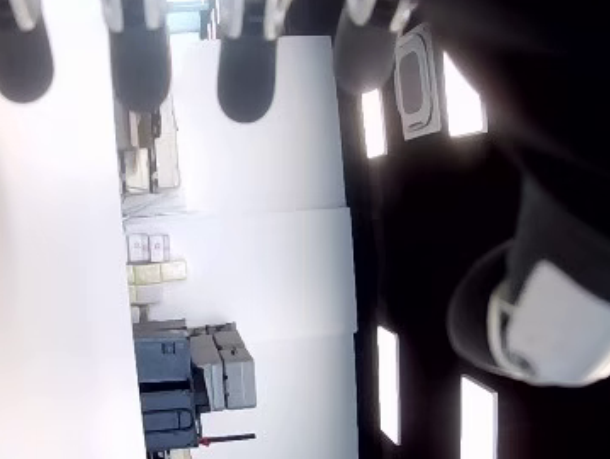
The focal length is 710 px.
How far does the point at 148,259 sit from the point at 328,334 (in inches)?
46.90

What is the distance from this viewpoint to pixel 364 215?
14.164ft

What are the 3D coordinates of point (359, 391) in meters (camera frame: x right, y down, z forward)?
(0.354, 1.022, 4.441)

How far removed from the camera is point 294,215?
14.020 ft

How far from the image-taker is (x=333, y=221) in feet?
14.195

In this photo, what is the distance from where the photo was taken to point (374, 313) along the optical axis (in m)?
4.299

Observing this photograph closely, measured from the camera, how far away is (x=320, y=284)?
14.222 ft

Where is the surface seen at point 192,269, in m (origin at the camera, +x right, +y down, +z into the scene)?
(-0.655, 0.231, 4.141)

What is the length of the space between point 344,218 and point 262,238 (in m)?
0.517

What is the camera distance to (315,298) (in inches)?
170.58

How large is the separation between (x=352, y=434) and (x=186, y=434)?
1306mm

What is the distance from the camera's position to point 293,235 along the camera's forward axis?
4.272m

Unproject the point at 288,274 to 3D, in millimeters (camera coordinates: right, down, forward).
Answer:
(-101, 269, 4282)

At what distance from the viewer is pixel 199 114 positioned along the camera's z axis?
4.117 m

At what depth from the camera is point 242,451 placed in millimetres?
4290
